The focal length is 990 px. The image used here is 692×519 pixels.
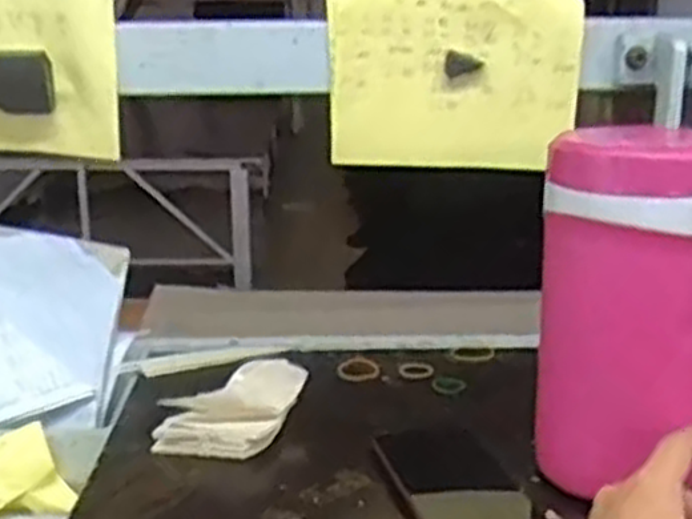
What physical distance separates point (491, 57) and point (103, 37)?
33.7 cm

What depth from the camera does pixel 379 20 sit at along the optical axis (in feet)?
2.787

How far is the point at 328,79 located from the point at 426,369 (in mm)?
271

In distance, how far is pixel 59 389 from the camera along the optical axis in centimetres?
93.0

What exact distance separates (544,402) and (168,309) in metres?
1.532

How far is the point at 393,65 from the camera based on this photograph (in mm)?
860

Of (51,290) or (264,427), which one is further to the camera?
(51,290)

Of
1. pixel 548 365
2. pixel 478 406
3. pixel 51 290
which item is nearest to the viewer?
pixel 548 365

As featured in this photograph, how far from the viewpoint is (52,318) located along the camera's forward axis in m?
0.954

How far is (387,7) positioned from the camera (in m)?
0.851

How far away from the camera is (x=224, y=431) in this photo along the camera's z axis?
720mm

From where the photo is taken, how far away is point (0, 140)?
2.853 feet

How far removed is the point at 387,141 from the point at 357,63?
0.257 feet

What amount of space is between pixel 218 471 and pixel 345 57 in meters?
0.366

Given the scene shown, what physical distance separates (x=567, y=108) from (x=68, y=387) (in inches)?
20.74

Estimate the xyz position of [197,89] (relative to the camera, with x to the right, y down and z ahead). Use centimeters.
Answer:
(-13.1, -15.0, 87.2)

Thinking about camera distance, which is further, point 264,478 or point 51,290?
point 51,290

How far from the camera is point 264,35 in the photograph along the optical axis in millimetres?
863

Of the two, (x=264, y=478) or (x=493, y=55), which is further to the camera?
(x=493, y=55)

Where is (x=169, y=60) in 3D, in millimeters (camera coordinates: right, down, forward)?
(-155, -175, 867)

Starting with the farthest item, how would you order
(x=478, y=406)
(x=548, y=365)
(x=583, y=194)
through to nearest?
(x=478, y=406) → (x=548, y=365) → (x=583, y=194)

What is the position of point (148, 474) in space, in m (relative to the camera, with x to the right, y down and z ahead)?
(-0.140, 0.152, 0.700)

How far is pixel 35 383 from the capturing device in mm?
935
